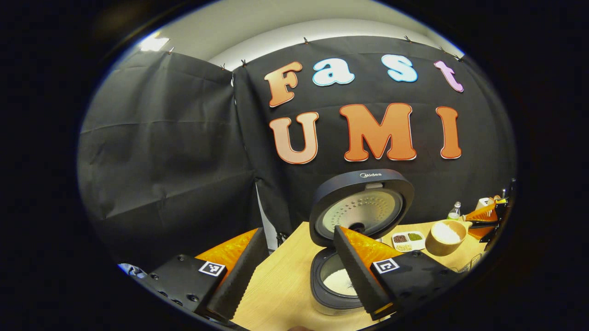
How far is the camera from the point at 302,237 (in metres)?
0.639

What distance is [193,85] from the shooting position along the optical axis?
0.584 meters

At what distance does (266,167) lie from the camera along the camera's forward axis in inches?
38.73

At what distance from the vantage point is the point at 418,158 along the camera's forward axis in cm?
50.0

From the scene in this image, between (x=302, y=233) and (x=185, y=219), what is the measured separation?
569 mm

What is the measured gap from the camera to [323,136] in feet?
2.319

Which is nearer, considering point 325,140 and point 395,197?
point 395,197

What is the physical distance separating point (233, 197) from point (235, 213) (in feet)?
0.387

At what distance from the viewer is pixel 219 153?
2.523 ft

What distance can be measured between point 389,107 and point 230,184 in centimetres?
95.6

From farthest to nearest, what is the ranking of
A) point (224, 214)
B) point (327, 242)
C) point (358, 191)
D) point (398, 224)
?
point (224, 214), point (398, 224), point (327, 242), point (358, 191)

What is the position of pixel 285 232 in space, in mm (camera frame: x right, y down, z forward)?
(-63, 612, 1118)

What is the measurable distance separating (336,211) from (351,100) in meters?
0.598

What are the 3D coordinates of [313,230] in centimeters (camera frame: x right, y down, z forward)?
(4.3, 15.0, 28.6)

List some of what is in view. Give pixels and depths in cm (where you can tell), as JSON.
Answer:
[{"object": "rice cooker", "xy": [361, 207], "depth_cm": 26.1}, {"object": "wooden spoon", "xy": [444, 235]}]

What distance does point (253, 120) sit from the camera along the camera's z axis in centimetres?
92.8

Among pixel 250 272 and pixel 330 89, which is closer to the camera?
pixel 250 272

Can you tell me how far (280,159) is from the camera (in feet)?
2.995
